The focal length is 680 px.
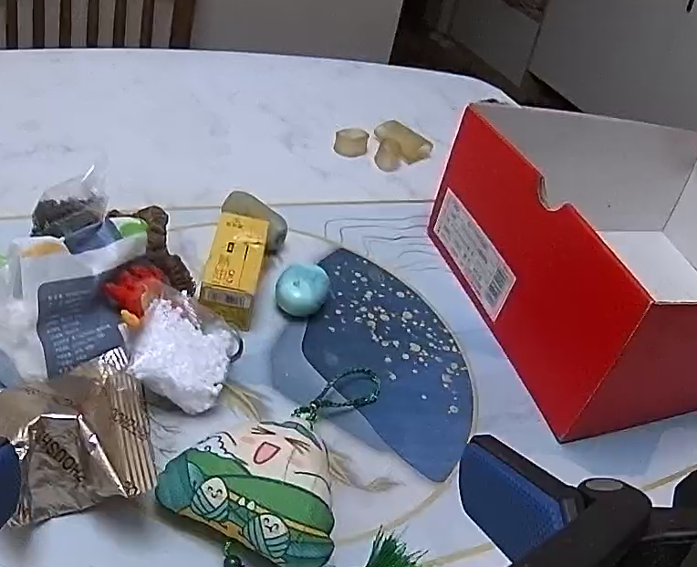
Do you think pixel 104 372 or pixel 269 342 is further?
pixel 269 342

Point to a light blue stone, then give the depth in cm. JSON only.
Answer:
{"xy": [304, 288], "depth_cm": 40.2}

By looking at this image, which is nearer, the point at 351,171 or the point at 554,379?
the point at 554,379

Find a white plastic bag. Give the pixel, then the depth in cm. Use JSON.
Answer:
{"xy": [48, 311], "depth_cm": 30.3}

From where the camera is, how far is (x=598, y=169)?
0.54m

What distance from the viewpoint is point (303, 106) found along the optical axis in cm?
64.2

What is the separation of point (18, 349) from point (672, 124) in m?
2.36

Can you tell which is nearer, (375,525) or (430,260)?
(375,525)

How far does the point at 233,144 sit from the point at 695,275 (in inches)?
17.07

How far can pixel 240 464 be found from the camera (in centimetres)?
27.5

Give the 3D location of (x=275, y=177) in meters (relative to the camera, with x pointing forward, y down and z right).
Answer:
(0.531, -0.083, -0.057)

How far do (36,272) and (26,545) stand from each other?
0.13 m

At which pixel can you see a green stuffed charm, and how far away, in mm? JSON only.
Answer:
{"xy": [258, 485], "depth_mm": 269}

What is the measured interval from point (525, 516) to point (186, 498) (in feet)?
0.64

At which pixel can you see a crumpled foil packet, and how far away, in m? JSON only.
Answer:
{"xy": [57, 439], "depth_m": 0.259}

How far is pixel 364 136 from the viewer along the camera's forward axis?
0.59 metres

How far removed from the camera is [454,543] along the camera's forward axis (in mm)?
314

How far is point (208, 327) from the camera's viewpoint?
1.133 ft

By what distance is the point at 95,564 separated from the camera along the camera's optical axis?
0.26 m

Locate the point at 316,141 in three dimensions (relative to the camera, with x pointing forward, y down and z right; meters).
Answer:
(0.595, -0.124, -0.027)

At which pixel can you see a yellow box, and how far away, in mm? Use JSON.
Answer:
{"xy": [235, 261], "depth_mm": 390}

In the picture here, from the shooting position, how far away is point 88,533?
0.883 ft
